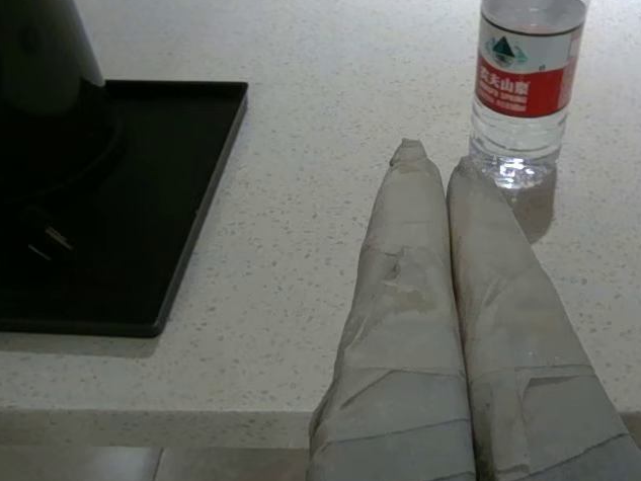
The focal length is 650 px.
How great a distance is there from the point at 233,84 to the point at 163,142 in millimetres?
76

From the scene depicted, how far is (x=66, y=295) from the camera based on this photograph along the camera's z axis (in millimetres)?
398

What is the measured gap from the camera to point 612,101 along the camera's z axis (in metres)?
0.492

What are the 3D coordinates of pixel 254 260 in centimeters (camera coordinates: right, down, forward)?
(-4.0, 1.2, 41.1)

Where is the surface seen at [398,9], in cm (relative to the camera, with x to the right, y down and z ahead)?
(7.5, -22.3, 61.7)

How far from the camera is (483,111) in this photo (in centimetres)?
41.2

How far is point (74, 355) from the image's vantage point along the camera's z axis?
375 millimetres

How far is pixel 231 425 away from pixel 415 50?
14.38 inches

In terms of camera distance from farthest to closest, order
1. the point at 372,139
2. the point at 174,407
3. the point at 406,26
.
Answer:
the point at 406,26 → the point at 372,139 → the point at 174,407

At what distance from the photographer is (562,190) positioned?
16.84 inches

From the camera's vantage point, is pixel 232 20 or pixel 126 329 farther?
pixel 232 20

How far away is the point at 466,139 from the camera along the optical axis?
18.66 inches

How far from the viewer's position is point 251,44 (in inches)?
23.23

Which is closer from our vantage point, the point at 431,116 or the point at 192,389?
the point at 192,389

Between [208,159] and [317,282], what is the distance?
138 mm

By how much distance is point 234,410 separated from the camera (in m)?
0.344

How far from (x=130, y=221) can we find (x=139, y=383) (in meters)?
0.120

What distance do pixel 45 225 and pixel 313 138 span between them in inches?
7.51

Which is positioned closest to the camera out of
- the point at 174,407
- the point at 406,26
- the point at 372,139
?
the point at 174,407

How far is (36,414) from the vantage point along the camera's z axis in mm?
356

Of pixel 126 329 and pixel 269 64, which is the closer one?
pixel 126 329

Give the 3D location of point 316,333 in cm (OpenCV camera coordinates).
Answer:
(-0.2, 5.3, 37.0)

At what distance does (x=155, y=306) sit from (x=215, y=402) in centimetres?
7.1
